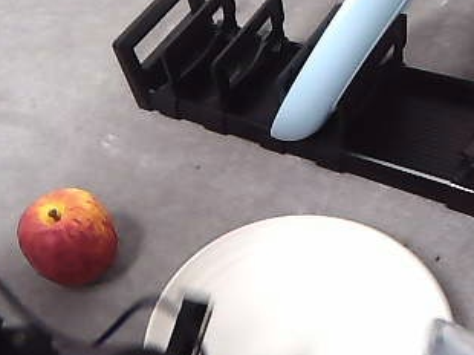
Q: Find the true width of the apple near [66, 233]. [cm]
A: Around 7.0 cm, I'd say.
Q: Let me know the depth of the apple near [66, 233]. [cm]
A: I'd say 51.0 cm.
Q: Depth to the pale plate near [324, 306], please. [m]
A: Roughly 0.486 m from the viewpoint.
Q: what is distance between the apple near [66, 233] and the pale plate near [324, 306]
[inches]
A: They're about 7.7 in apart.
